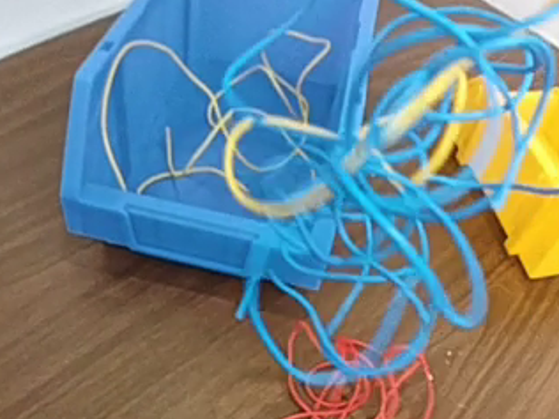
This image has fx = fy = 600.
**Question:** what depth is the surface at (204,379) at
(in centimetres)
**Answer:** It's 32 centimetres away.

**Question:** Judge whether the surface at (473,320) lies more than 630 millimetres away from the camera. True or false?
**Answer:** false

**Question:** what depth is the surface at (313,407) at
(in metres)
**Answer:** Roughly 0.31 metres.

